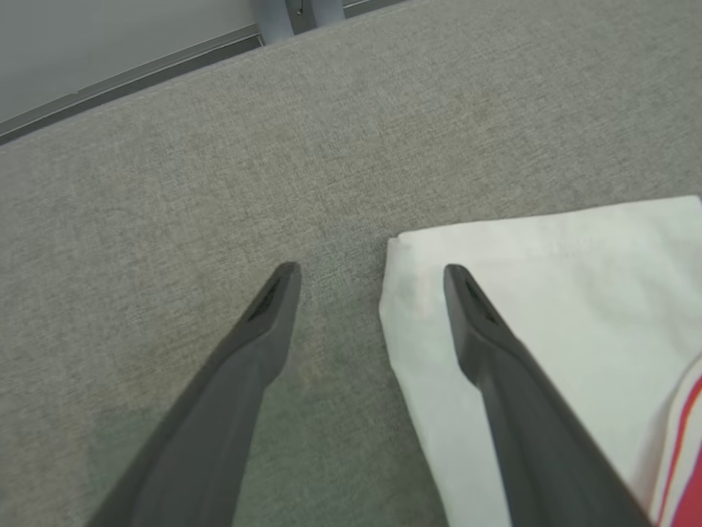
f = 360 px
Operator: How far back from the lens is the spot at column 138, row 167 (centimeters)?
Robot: ~13.4 cm
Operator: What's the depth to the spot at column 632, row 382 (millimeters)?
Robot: ~123 mm
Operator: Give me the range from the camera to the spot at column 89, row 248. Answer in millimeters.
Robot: ~126 mm
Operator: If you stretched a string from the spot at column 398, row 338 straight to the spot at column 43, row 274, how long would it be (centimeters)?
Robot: ~12.6 cm
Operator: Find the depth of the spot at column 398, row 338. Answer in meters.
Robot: ~0.126 m
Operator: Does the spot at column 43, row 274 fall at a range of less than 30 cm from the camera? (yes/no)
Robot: yes
